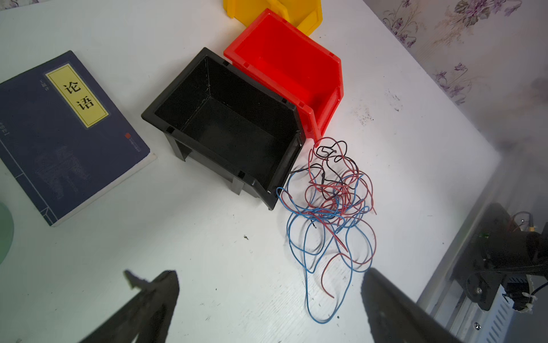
If a tool sits on the left side of the dark blue book in the camera's view and pushes it sideways, will the dark blue book move away from the gripper?
Answer:
No
Suppose the image is cut down the middle and the two halves trade places. Would the dark blue book then sit in the right-hand half?
Answer:
Yes
